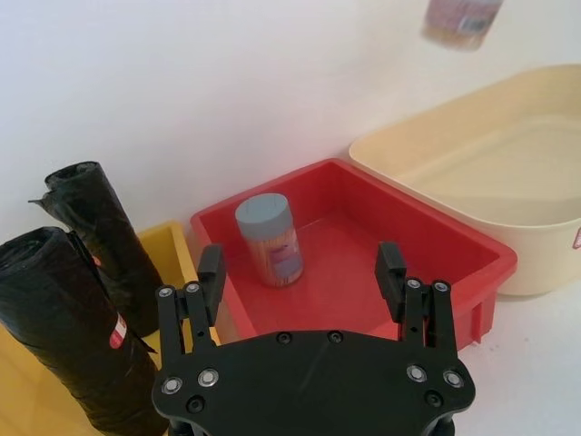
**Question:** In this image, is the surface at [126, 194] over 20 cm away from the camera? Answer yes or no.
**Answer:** Yes

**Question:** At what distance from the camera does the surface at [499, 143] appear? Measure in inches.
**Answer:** Roughly 19.5 in

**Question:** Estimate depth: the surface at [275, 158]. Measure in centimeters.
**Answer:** Roughly 39.0 cm

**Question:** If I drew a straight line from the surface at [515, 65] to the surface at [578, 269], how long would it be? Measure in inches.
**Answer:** Roughly 12.8 in

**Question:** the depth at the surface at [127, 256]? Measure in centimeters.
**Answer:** Roughly 30.3 cm

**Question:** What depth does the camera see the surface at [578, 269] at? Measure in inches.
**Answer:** Roughly 11.2 in

